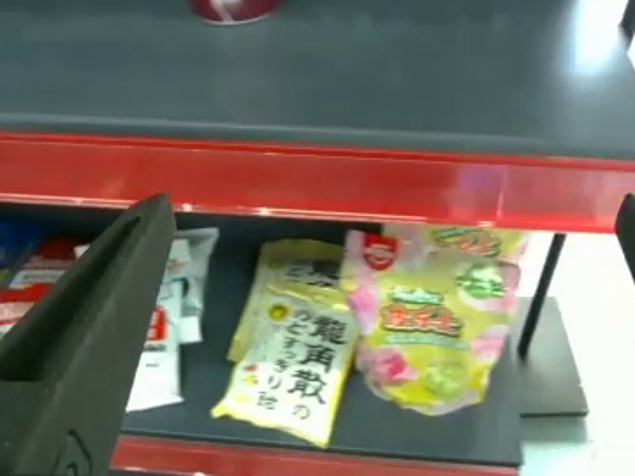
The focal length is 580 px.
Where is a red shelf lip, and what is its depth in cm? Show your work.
Position in the image: (313, 164)
Endpoints: (222, 213), (226, 143)
Span in the image = sqrt((226 - 222)^2 + (213 - 143)^2) = 70 px
True span ≈ 4.0 cm
Distance from the camera = focal length * true span / span in the image = 580 * 4.0 / 70 = 33.1 cm
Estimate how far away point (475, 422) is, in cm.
65.7
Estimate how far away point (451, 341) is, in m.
0.59
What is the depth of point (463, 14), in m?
0.42
